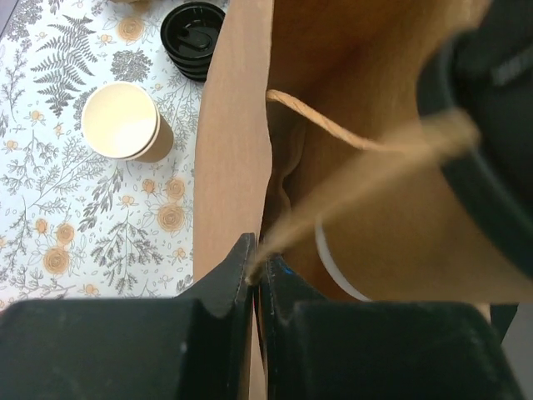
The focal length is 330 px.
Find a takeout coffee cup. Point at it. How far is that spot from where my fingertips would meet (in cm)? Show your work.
Where the fingertips would meet: pixel (256, 242), depth ≈ 14.9 cm
Takeout coffee cup: pixel (125, 127), depth ≈ 36.9 cm
Ahead = object depth − fingertip depth = 36.9 − 14.9 = 22.0 cm
Right of the fingertips ≈ -15.2 cm
Down from the fingertips ≈ -10.4 cm
Total distance = √(ahead² + right² + down²) = √(22.0² + (-15.2)² + (-10.4)²) = 28.7 cm
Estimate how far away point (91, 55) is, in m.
0.484
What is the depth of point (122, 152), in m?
0.364
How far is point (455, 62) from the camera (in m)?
0.078
